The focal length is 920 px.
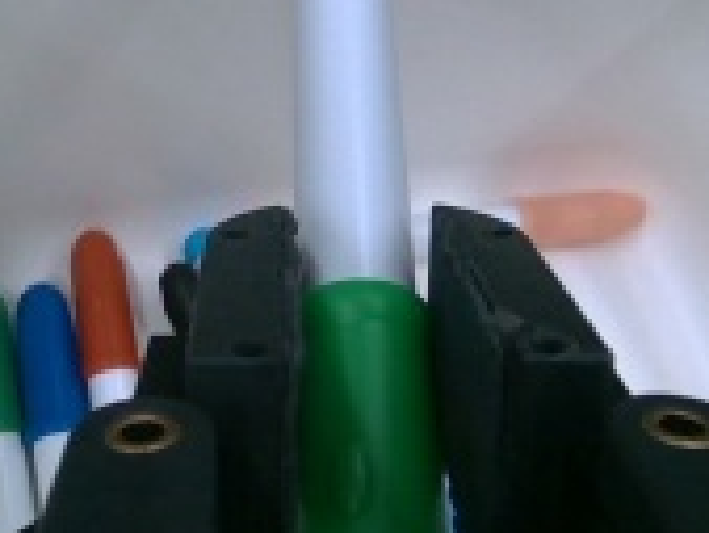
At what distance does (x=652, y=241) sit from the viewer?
0.312 meters

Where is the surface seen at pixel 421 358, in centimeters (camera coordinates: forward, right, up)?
(8.9, 0.6, -0.9)

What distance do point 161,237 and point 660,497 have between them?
9.25 inches

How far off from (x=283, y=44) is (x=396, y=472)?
0.542ft

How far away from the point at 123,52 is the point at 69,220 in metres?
0.070

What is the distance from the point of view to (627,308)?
306 mm

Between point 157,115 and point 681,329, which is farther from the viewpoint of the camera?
point 681,329

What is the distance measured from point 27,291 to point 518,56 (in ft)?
0.509

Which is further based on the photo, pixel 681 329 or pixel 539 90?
pixel 681 329

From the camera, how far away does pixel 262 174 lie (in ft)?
0.910

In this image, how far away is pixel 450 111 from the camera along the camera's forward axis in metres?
0.275

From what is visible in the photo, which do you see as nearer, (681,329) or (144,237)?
(144,237)

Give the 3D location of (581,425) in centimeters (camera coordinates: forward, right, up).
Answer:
(7.2, 1.7, -1.2)

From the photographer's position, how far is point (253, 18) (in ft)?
0.711

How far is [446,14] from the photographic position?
236 millimetres

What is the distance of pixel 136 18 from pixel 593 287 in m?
0.177

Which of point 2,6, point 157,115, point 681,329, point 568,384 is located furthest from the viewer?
point 681,329

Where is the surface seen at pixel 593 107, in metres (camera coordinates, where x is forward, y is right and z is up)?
(0.287, 0.074, 0.050)

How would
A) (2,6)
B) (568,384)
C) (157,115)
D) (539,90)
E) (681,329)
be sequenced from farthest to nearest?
(681,329)
(539,90)
(157,115)
(2,6)
(568,384)

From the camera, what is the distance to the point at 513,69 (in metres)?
0.265

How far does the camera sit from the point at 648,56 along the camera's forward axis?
26.8cm

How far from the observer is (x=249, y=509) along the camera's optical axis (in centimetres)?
7.3

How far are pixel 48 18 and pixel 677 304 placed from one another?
0.708 feet
